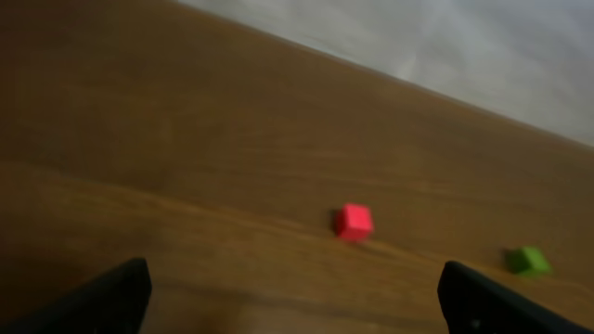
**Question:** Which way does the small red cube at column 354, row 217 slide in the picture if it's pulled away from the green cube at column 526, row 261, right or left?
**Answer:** Left.

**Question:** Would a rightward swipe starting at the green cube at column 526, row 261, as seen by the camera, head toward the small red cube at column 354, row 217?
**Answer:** No.

